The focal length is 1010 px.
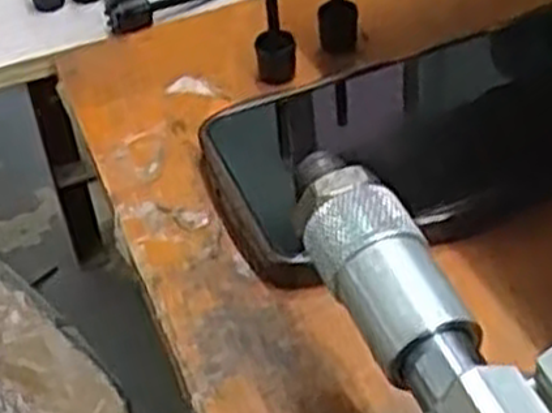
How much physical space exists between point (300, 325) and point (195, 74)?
0.128m

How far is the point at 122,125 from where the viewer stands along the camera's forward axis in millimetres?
363

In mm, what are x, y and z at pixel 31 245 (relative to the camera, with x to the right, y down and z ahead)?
(-321, 52, 1313)

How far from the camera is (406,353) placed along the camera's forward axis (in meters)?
0.201

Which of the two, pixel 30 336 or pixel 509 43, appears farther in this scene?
pixel 30 336

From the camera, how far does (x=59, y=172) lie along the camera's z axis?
1.182m

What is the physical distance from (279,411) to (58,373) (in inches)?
15.20

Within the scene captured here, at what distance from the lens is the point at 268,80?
1.221 feet

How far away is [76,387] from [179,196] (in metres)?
0.322

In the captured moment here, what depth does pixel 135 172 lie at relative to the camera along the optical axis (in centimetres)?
34.4

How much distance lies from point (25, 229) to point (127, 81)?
1.001 metres

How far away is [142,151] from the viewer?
35.2 cm

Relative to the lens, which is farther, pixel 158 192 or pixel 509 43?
pixel 509 43

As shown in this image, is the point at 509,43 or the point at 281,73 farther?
the point at 509,43

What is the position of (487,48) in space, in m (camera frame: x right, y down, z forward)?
(0.099, -0.074, 0.476)

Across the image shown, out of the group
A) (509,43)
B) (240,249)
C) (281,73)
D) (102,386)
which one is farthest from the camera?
(102,386)

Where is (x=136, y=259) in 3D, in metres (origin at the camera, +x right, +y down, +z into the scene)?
(-0.044, 0.017, 0.316)

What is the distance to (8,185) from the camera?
4.688ft

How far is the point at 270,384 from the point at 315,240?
0.227 ft

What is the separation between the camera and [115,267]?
1.278 m

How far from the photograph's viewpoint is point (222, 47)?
391 millimetres

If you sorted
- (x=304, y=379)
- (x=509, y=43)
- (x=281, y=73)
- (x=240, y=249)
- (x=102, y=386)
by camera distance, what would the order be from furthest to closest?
1. (x=102, y=386)
2. (x=509, y=43)
3. (x=281, y=73)
4. (x=240, y=249)
5. (x=304, y=379)

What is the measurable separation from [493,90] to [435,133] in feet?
0.117
